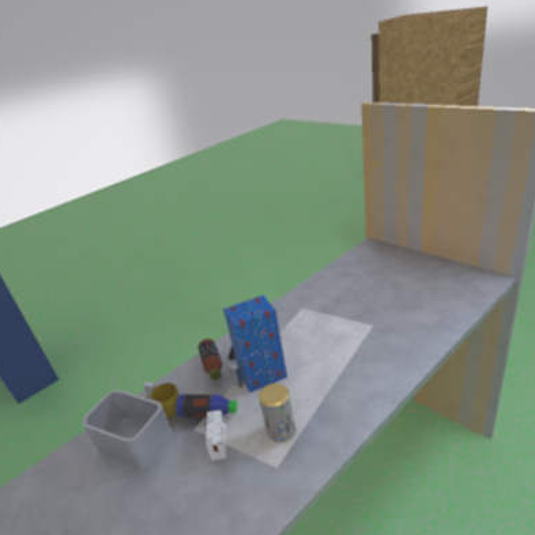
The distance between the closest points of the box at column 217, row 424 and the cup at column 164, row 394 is 4 inches.
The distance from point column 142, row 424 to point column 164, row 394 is 3 inches.
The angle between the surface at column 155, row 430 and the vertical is 0°.
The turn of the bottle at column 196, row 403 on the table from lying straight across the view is 10°.
